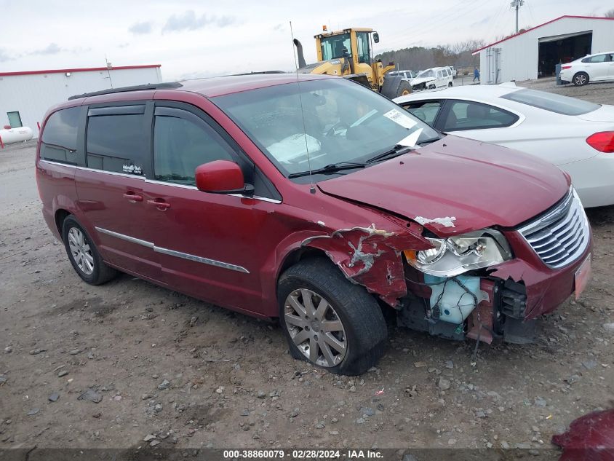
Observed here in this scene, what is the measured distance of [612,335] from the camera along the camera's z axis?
3.28m

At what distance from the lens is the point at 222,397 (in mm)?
3216

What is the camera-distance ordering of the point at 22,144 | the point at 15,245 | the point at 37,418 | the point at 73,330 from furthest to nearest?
the point at 22,144, the point at 15,245, the point at 73,330, the point at 37,418

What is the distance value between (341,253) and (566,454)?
148cm

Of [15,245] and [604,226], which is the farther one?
[15,245]

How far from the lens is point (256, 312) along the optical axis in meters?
3.57

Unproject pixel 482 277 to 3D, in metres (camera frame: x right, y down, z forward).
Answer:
(0.95, 0.26, 2.74)

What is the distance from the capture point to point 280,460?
2.64m

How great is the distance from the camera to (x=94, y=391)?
11.4 ft

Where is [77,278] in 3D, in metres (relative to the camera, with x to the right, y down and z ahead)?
(-2.59, 0.54, 5.71)

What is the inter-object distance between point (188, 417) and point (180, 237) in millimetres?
1329

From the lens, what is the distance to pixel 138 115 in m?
4.06

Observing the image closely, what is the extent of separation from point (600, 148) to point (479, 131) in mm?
1133

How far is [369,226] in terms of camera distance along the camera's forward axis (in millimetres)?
2780

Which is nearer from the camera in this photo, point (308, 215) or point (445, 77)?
point (308, 215)

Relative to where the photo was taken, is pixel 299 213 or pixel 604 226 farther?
pixel 604 226

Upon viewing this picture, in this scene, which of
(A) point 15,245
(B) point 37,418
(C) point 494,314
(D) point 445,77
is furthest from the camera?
(D) point 445,77

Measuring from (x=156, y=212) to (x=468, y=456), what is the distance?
2709mm

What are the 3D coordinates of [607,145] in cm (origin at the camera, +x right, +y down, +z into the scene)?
(275, -78, 464)

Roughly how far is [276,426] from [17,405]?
1877 mm

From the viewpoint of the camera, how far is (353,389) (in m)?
3.08

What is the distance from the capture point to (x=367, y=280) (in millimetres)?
2901

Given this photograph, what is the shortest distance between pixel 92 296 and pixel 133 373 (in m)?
1.84
